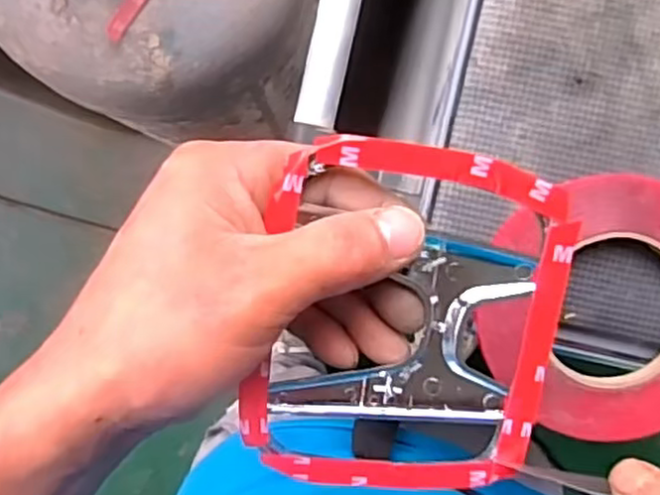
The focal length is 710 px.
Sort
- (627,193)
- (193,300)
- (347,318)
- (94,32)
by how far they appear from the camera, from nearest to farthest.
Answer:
1. (193,300)
2. (347,318)
3. (627,193)
4. (94,32)

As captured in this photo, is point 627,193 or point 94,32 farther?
point 94,32

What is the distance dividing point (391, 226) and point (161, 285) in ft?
0.239

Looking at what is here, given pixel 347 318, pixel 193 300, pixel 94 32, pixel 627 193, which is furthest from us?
pixel 94 32

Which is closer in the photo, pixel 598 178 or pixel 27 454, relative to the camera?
pixel 27 454

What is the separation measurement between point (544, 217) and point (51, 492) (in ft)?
0.612

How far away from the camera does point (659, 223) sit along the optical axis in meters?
0.364

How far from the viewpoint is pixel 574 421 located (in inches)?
14.74

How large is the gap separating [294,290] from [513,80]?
0.721 feet

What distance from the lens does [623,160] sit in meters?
0.373

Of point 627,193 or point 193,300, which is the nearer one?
point 193,300

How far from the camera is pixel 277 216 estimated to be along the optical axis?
0.229 metres

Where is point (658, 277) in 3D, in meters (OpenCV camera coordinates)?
(0.173, 0.016, 0.376)

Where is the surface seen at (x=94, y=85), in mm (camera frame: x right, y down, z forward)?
(-162, -111, 485)

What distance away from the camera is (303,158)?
226mm

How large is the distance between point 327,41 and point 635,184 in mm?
181

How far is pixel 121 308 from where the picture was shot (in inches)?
8.10

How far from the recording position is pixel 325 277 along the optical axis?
0.208 m

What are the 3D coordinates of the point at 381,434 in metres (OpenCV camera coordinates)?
(0.037, 0.134, 0.505)

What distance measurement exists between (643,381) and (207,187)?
268 mm

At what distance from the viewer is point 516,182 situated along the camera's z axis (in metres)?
0.232

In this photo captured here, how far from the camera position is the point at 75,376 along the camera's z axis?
20.6 cm
